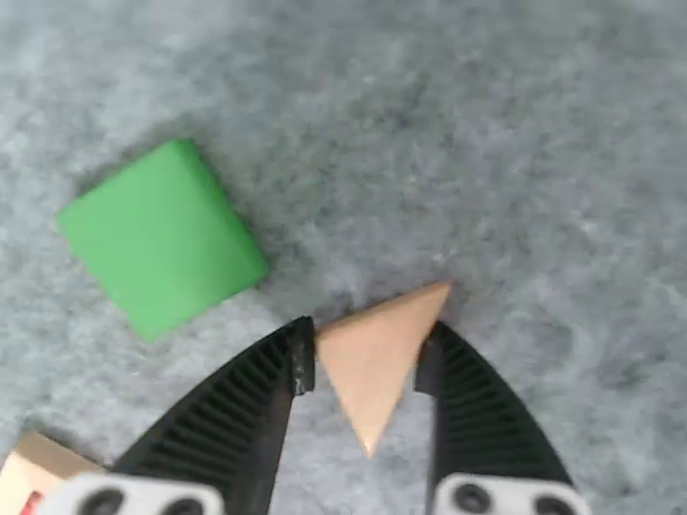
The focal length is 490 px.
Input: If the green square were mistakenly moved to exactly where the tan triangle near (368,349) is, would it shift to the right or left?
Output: Right.
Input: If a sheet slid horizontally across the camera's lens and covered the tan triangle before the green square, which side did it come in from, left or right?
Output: Right.
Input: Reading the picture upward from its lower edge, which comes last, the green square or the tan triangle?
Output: The green square.
